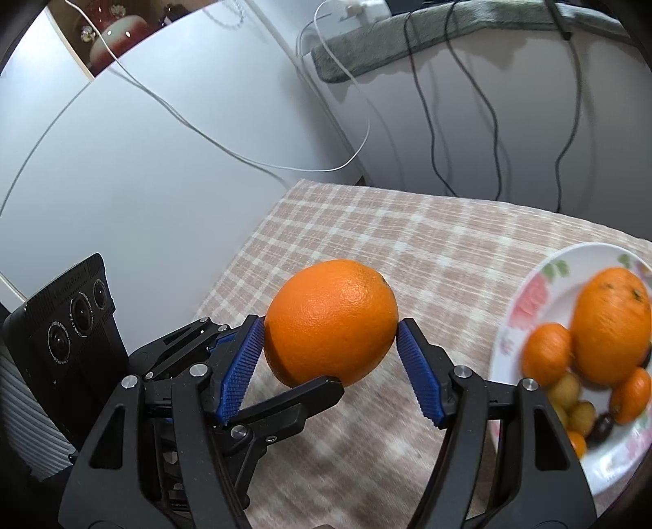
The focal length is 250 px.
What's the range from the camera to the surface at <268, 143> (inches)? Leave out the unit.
16.1
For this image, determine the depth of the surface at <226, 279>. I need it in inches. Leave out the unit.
14.9
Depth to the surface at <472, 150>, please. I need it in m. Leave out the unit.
0.356
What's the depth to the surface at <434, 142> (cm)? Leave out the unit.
39.5
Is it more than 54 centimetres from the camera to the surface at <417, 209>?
No.
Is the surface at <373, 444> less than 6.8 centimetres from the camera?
No.
